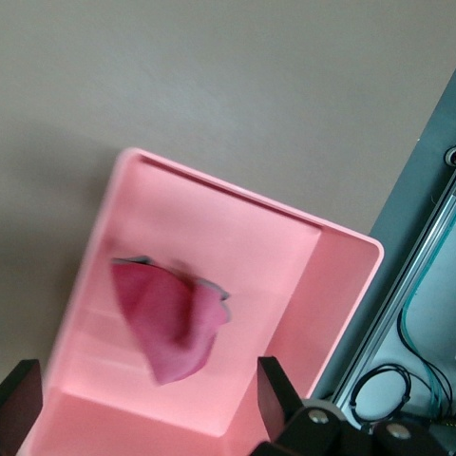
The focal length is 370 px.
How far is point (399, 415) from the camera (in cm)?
109.0
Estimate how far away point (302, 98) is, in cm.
37.7
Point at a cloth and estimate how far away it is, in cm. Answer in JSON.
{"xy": [168, 318], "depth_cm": 37.2}
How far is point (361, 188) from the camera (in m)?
0.401
